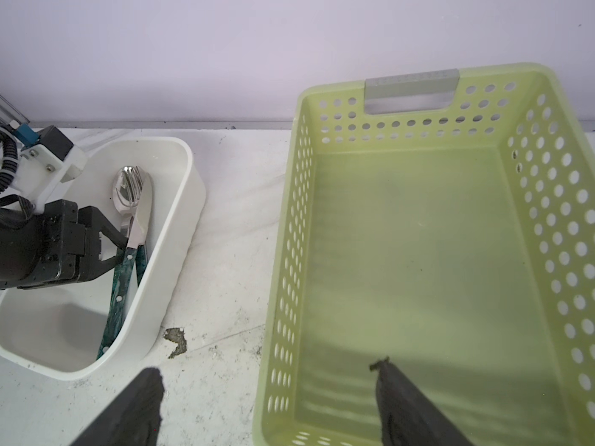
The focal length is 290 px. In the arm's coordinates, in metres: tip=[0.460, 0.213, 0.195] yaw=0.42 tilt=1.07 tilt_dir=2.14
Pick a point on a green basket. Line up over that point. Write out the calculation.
Green basket: pixel (460, 260)
Spot straight below the gripper: (316, 402)
Offset right in the image ≈ 0.139 m
Offset up in the image ≈ 0.099 m
Image right, in the arm's axes = (cos(yaw), sin(yaw)) = (cos(0.42), sin(0.42)) = (0.913, 0.408)
Image up, in the arm's axes = (-sin(yaw), cos(yaw)) = (-0.408, 0.913)
Move = offset right * image right + offset up * image up = 0.139 * (0.913, 0.408) + 0.099 * (-0.408, 0.913) = (0.087, 0.147) m
New position = tip + move = (0.460, 0.213) + (0.087, 0.147) = (0.547, 0.360) m
Length of the move = sqrt(0.087^2 + 0.147^2) = 0.171 m
Lined up to begin with (within 0.02 m)? 0.171 >= 0.02, so no
